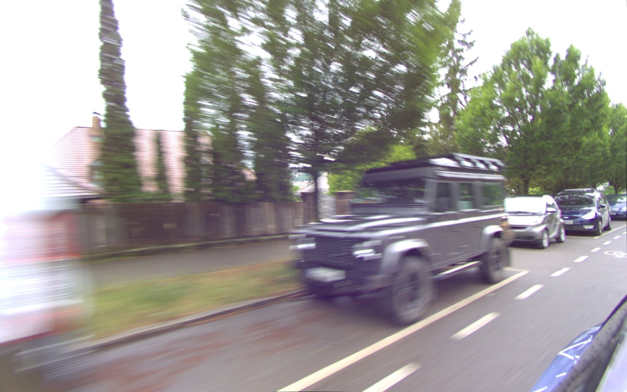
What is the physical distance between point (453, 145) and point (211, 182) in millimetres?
16672

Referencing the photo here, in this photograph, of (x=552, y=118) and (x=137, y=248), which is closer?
(x=137, y=248)

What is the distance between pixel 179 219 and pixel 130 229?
116 centimetres

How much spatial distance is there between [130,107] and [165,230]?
3.10m

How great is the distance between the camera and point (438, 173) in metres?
4.75

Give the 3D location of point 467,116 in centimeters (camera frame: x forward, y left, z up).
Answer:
(1631, -794, 368)

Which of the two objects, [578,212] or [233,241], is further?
[578,212]

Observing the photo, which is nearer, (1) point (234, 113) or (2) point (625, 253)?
(1) point (234, 113)

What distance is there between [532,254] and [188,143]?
9.43 metres

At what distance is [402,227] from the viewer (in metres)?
3.97

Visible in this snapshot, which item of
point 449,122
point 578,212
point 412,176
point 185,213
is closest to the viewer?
point 412,176

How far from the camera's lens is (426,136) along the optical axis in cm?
2048

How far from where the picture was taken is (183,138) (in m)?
9.18

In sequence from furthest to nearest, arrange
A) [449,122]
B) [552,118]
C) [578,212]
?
[449,122] > [552,118] > [578,212]

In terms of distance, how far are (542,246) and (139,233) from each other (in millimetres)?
11098

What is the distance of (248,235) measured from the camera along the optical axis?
9743 mm

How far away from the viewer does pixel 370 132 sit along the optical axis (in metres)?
6.72

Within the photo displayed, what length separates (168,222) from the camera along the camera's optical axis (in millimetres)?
8240

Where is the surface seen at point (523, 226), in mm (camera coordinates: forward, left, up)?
(9667, -6388, -973)

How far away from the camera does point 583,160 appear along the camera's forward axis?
2206 centimetres

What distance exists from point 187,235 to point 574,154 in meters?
22.7

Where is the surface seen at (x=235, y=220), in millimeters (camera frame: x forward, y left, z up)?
(9476, 2158, -783)

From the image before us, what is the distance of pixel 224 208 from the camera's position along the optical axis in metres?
9.24
